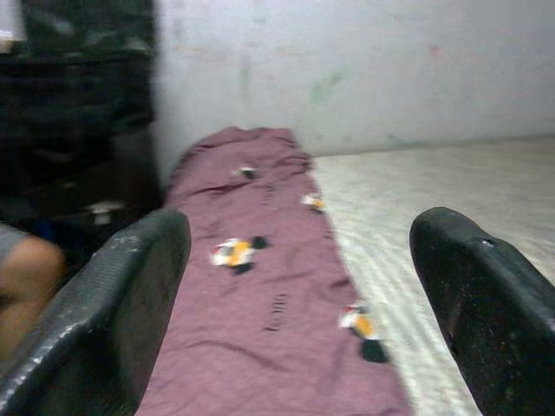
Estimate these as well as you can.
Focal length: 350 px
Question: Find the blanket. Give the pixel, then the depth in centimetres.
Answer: 277,294, 65.4cm

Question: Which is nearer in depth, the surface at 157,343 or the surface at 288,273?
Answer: It's the surface at 157,343.

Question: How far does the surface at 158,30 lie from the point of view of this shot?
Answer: Approximately 119.6cm.

